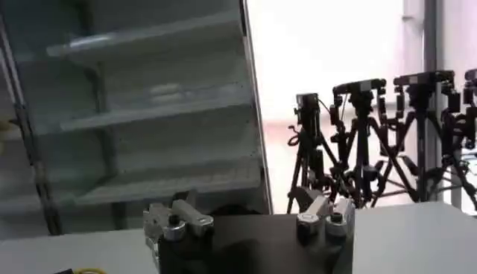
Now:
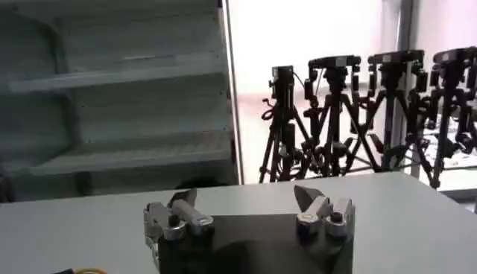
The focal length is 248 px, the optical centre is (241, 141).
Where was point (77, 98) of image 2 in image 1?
[114, 132]
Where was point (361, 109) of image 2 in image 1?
[390, 131]
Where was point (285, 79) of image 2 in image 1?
[310, 106]
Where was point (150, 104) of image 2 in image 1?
[180, 135]
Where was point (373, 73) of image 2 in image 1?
[400, 94]
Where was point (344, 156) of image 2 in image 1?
[376, 180]
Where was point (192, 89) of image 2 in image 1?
[220, 119]
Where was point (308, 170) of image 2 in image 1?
[338, 195]
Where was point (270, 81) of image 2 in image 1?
[295, 108]
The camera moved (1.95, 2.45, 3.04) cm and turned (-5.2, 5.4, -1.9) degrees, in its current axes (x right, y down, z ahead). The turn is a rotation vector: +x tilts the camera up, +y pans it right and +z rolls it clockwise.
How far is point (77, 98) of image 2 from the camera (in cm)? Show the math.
Same point in image 1: (114, 132)
Lens distortion: small
Without the rotation = (114, 132) rotated by (5.2, -5.4, 1.9) degrees = (82, 103)
Shift in x = 82 - 77 = 5 px, too small to triangulate
Depth ≈ 136.0 cm
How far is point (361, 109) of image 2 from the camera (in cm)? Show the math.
Same point in image 1: (390, 131)
Lens distortion: small
Without the rotation = (390, 131) rotated by (5.2, -5.4, 1.9) degrees = (361, 114)
Shift in y = 114 - 109 = 5 px, too small to triangulate
Depth ≈ 137.7 cm
